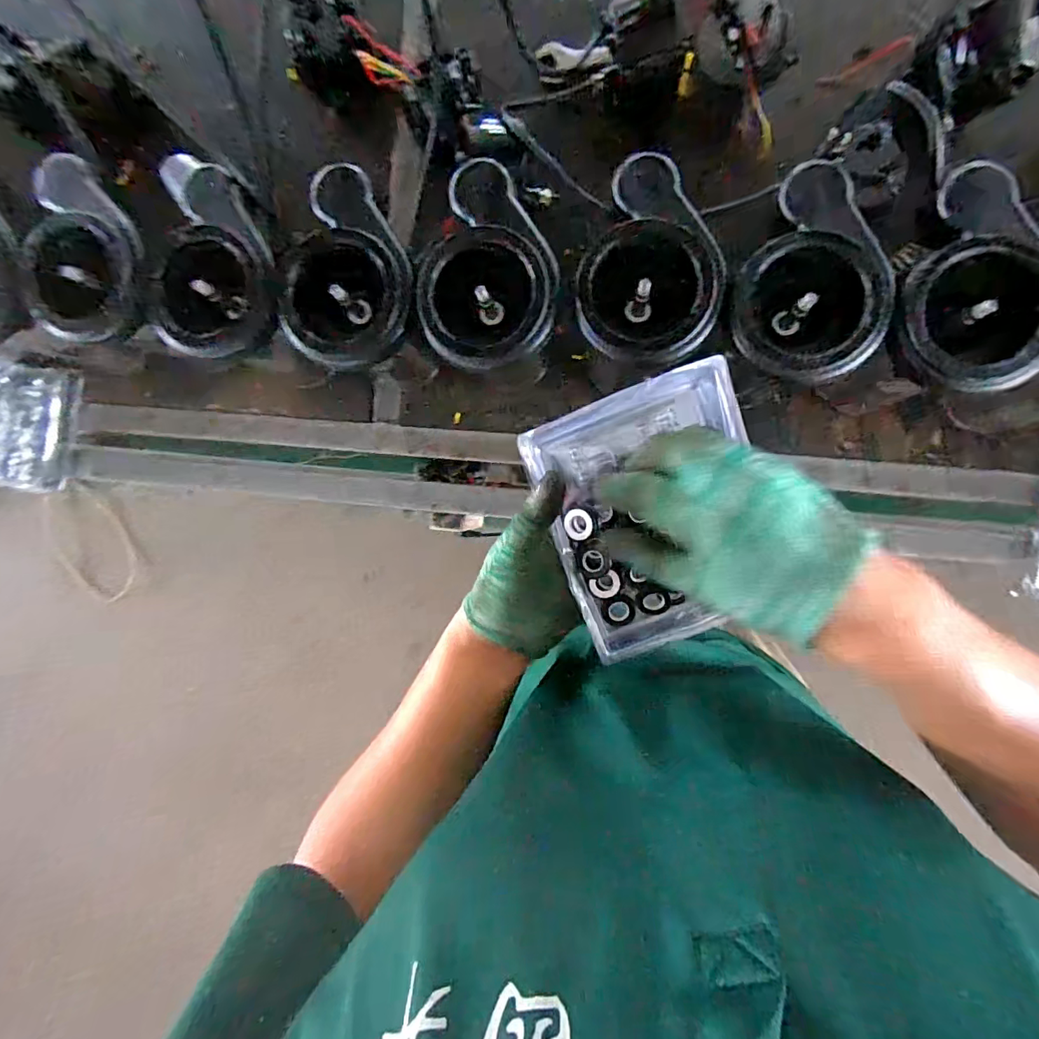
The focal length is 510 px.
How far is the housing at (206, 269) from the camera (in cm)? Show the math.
Edges: (214, 163), (213, 361)
Physical size: about 18.9 cm
Size in pixels = sqrt((214 - 213)^2 + (361 - 163)^2) = 198 px
Depth = focal length * physical size / size in pixels = 510 * 18.9 / 198 = 48.7 cm
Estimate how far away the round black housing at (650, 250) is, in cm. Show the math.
Edges: (650, 151), (650, 367)
Physical size: about 18.6 cm
Size in pixels = 367 - 151 = 216 px
Depth = focal length * physical size / size in pixels = 510 * 18.6 / 216 = 43.9 cm
